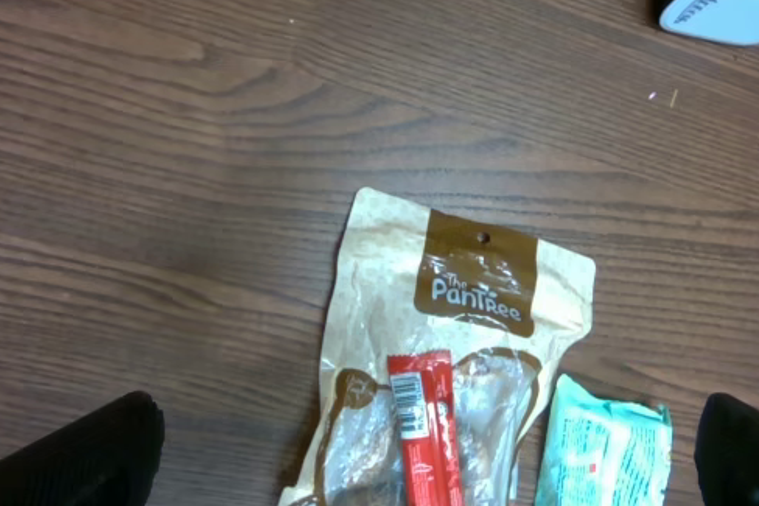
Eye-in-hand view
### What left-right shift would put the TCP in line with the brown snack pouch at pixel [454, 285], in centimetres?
right: 1.7cm

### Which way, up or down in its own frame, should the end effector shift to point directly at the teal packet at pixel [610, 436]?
down

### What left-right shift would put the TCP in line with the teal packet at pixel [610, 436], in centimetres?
right: 10.6cm

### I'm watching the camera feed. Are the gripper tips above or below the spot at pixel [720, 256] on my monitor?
below

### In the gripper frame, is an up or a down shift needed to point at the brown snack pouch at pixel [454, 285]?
down

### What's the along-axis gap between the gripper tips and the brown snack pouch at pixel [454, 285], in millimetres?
approx. 164mm

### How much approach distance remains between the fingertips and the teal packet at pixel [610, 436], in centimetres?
approx. 13.8cm

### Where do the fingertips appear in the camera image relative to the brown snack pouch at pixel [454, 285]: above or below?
below

